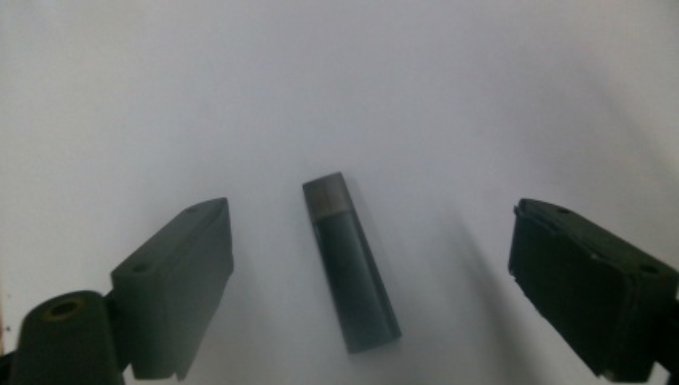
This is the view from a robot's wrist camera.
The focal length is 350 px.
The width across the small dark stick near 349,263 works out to 0.7 inches.
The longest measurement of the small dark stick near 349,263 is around 2.5 inches.
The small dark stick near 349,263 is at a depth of 4.8 inches.
